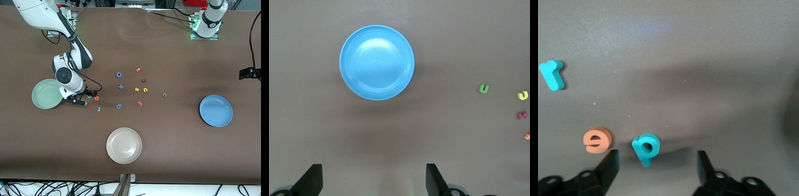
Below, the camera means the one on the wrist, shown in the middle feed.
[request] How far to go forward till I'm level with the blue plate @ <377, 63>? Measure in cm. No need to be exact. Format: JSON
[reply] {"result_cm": 33}
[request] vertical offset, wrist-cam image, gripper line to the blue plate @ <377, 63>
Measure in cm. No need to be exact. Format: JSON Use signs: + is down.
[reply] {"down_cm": -14}
